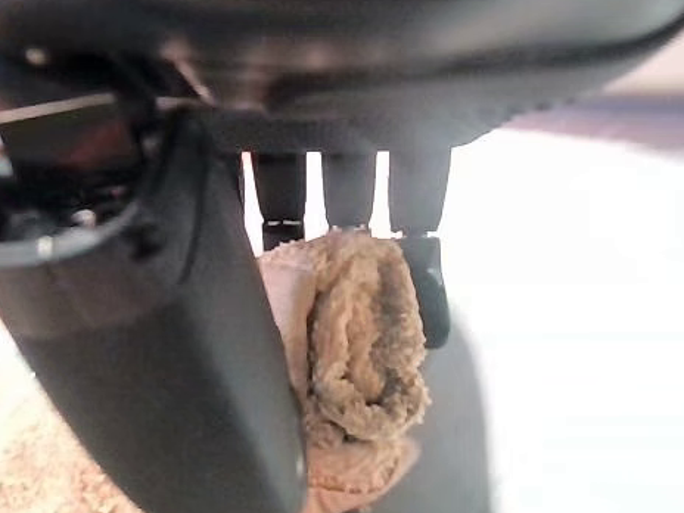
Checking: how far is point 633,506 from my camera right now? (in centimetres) approx. 13.6 centimetres
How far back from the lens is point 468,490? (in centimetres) approx. 16.4 centimetres
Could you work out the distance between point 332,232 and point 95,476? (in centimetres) approx. 11.1 centimetres
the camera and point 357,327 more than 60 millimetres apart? yes
